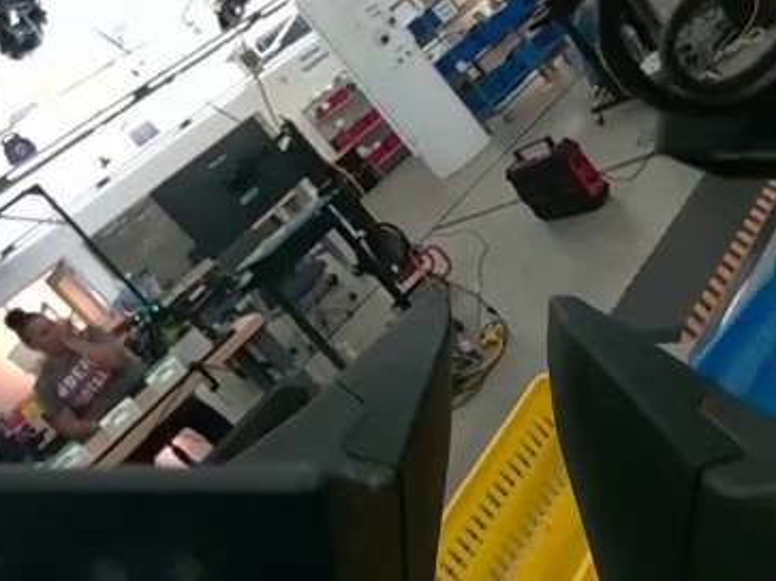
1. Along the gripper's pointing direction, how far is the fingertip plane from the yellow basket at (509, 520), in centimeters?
~19.1 cm
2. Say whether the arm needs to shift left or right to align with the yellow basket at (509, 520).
right
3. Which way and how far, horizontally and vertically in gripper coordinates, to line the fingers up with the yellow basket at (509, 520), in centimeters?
2.7 cm right / 22.8 cm down
